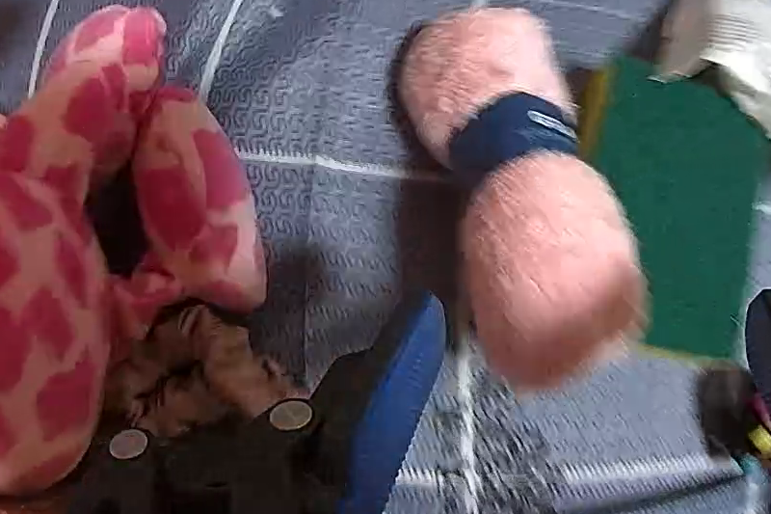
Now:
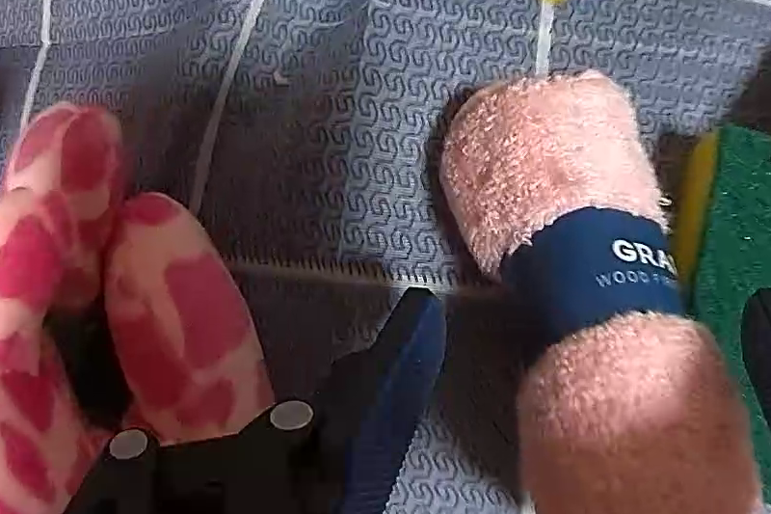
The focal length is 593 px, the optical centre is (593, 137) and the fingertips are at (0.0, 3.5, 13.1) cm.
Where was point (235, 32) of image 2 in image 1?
out of view
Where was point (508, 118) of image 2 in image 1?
[458, 33]
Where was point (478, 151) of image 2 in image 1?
[435, 57]
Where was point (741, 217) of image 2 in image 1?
[628, 121]
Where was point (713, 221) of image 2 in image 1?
[607, 124]
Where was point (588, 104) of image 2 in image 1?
[517, 27]
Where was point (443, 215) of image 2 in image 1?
[402, 118]
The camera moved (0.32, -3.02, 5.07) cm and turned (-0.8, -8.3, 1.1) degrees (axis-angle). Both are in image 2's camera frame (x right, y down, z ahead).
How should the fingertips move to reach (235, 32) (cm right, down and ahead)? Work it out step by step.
Match in image 1: out of view, so can't triangulate
Estimated depth ≈ 15.0 cm
Right of the camera ≈ -10.5 cm
Down from the camera ≈ -3.1 cm
From the fingertips = (right, down, depth) - fingertips = (-10.5, -3.1, 15.0) - (0.0, 3.5, 13.1) = (-10.5, -6.6, 1.9) cm
Between the fingers? no
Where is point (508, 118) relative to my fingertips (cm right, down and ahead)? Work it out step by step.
Match in image 1: (458, 33)
Lens distortion: small
With the camera's turn undone = (458, 33) rotated by (0.8, 8.3, -1.1) degrees = (544, 29)
Parallax in y = 29 - 118 = -89 px
Pixels from centre = 29 - 137 = -108 px
Depth = (focal length · move down - pixels from centre · move ahead) / parallax = (593 · (-3.02) - (-108) · 5.07) / (-89) = (-1790.86 - (-547.56)) / (-89) = -1243.3 / (-89) = 14.0 cm
Right of the camera = (x - centre x) · depth / focal length = (508 - 593) · 14.0 / 593 = -2.0 cm
Down from the camera = (y - centre y) · depth / focal length = (118 - 137) · 14.0 / 593 = -0.4 cm
From the fingertips = (right, down, depth) - fingertips = (-2.0, -0.4, 14.0) - (0.0, 3.5, 13.1) = (-2.0, -3.9, 0.9) cm
Between the fingers? no
